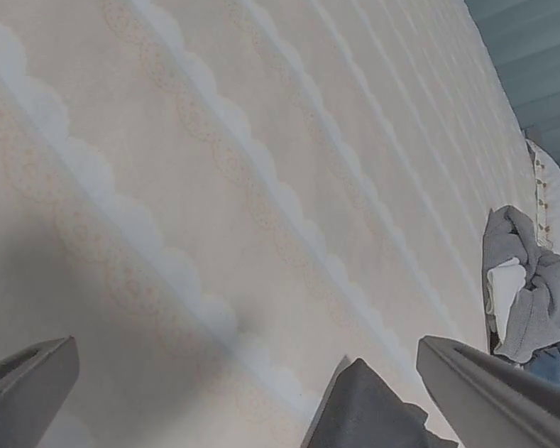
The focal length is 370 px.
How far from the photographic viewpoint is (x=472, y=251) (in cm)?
45.4

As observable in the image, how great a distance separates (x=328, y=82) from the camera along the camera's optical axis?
0.845 ft

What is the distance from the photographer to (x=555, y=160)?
153.9 cm

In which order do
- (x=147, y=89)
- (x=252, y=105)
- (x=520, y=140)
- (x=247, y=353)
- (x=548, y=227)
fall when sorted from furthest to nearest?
(x=520, y=140)
(x=548, y=227)
(x=252, y=105)
(x=247, y=353)
(x=147, y=89)

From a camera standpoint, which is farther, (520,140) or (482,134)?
(520,140)

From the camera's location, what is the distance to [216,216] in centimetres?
17.2

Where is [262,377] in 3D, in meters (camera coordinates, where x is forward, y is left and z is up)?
(0.180, 0.008, -0.077)

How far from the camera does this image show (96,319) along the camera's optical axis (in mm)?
125

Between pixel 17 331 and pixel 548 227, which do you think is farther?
pixel 548 227

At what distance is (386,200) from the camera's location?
0.295 metres

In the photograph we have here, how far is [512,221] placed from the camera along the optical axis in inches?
20.93

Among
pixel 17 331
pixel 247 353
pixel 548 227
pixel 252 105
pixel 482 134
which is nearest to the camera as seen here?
pixel 17 331

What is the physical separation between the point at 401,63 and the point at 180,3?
11.30 inches

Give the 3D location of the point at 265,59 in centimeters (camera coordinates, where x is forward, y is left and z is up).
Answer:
(21.0, 0.8, 10.0)

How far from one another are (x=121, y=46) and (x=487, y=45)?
158.0 centimetres

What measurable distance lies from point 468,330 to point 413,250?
0.169 m

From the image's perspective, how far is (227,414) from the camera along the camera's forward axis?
162mm

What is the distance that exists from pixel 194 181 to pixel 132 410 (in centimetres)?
10.0

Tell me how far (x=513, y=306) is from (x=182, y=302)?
462 mm

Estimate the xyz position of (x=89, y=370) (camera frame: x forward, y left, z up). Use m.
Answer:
(0.120, 0.067, -0.055)

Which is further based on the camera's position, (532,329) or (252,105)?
(532,329)

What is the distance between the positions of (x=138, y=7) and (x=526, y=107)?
1740 millimetres

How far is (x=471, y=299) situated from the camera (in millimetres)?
429
